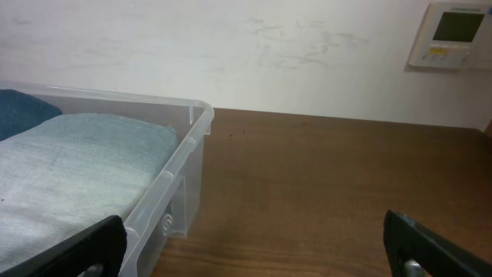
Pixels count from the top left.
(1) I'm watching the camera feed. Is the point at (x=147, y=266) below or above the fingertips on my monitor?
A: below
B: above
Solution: A
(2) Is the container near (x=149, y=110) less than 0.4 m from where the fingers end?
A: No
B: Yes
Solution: B
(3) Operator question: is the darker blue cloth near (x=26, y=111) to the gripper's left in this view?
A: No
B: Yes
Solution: B
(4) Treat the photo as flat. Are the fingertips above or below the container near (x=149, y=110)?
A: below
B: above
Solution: A
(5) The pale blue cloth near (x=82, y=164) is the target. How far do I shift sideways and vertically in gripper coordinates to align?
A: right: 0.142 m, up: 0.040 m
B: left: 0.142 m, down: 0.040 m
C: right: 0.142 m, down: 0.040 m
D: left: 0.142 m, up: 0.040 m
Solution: B
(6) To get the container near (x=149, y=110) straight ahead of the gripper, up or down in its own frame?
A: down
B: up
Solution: A
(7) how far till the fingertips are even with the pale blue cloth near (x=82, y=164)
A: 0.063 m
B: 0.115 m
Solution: B
